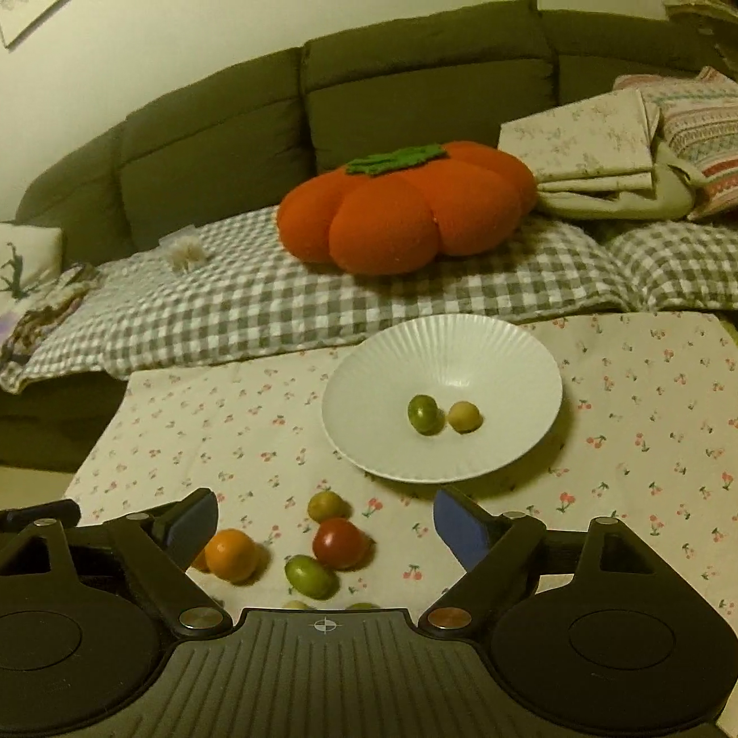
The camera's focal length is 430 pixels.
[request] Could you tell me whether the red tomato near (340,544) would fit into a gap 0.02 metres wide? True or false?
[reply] False.
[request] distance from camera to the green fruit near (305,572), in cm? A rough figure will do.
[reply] 28 centimetres.
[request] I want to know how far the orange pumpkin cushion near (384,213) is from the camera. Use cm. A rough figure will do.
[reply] 44 centimetres.
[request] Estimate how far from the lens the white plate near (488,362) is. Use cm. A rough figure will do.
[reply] 39 centimetres.
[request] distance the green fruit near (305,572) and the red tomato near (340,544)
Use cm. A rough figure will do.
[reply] 3 centimetres.
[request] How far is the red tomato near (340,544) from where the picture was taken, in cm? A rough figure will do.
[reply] 29 centimetres.
